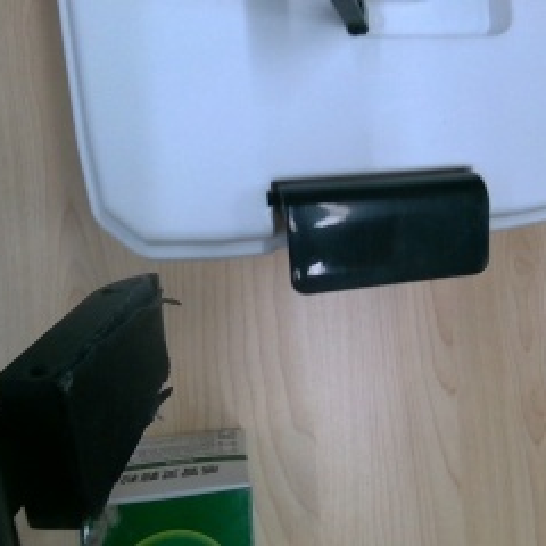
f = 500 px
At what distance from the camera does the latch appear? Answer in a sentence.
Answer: The depth of the latch is 152 mm.
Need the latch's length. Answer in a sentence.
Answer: In the real world, the longest dimension of the latch is about 64 mm.
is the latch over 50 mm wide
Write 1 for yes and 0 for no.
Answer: 0
